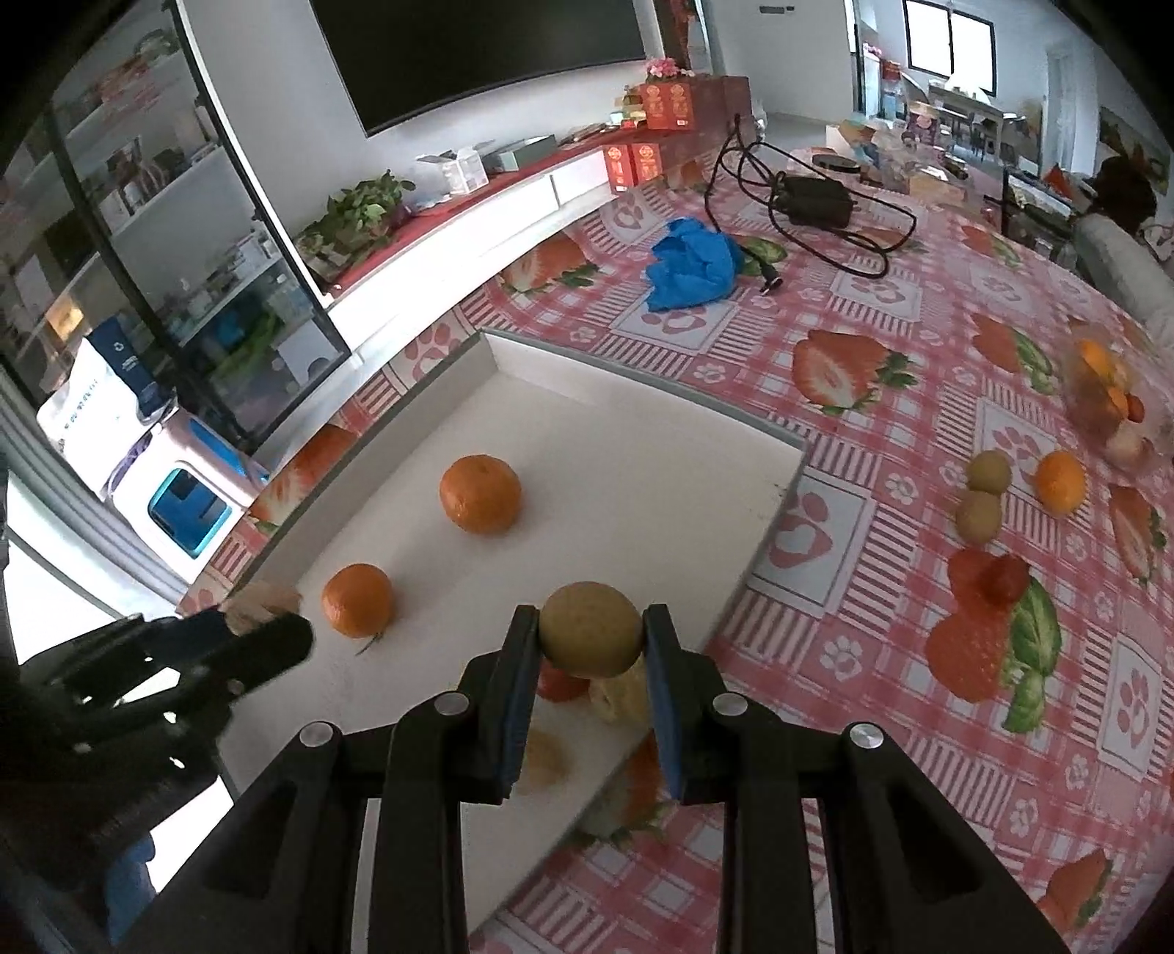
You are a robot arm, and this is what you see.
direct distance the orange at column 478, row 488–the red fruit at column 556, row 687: 3.6 in
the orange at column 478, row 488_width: 1.5 in
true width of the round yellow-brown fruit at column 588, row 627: 1.0 in
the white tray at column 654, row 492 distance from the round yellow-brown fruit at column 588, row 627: 4.5 in
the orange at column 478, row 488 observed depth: 7.7 in
